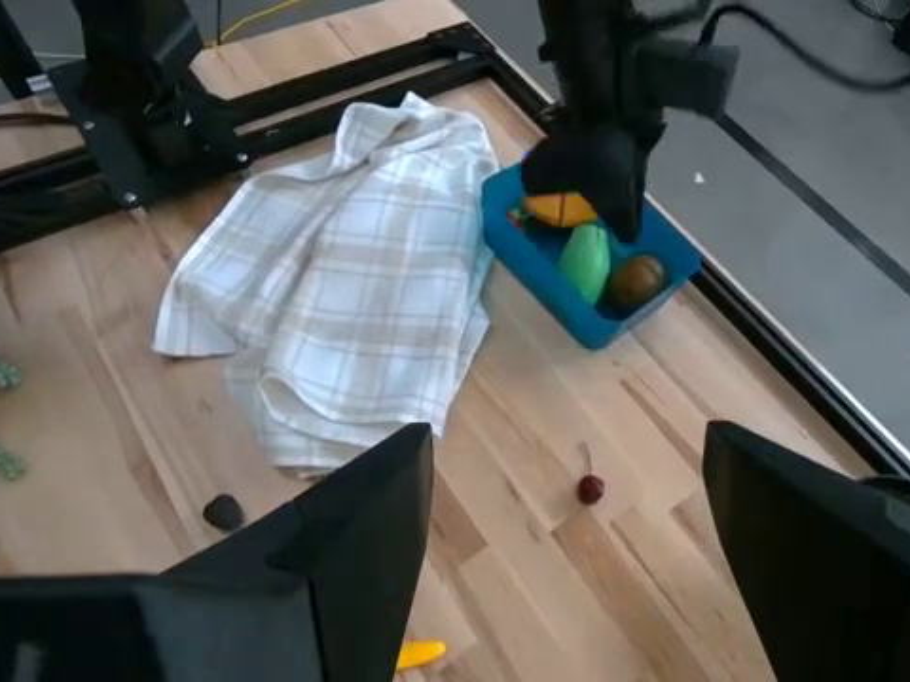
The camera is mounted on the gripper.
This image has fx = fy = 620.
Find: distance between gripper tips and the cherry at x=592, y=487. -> Estimated at 15.3 in.
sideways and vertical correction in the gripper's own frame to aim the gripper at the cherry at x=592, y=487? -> Move 1.8 in right and 8.7 in down.
